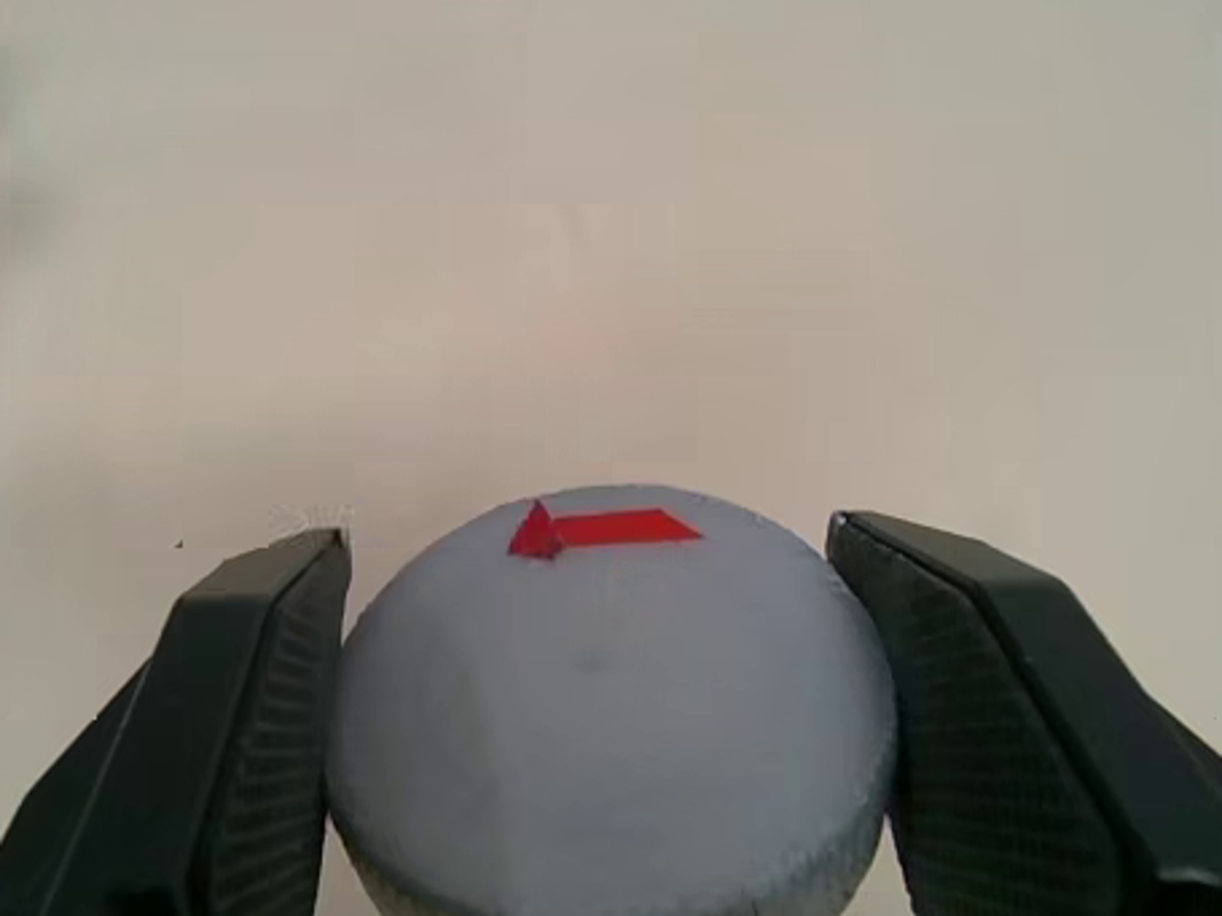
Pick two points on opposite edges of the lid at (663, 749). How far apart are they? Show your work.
Actual span ≈ 4.4 cm
Edges: (331, 749), (895, 749)
Apparent span = 895 - 331 = 564 px
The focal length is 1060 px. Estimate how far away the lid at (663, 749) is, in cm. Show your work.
Distance from the camera = focal length * actual span / apparent span = 1060 * 4.4 / 564 = 8.3 cm
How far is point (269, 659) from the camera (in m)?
0.071
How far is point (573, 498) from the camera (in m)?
0.098
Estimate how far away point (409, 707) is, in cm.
8.3
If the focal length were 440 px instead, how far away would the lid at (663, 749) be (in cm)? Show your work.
Distance from the camera = focal length * actual span / apparent span = 440 * 4.4 / 564 = 3.4 cm
